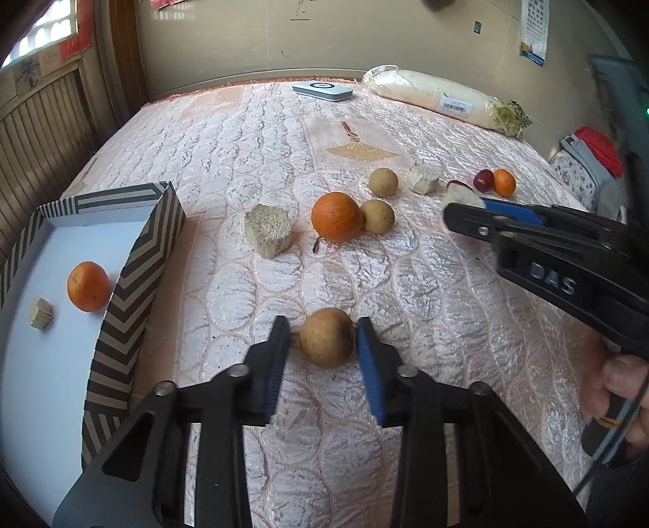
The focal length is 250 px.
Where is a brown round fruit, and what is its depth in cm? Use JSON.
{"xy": [327, 337], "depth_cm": 10.7}
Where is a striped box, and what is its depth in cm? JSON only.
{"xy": [134, 280], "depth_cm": 10.7}
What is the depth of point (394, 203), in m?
0.193
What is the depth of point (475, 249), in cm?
16.8
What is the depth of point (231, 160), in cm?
21.9
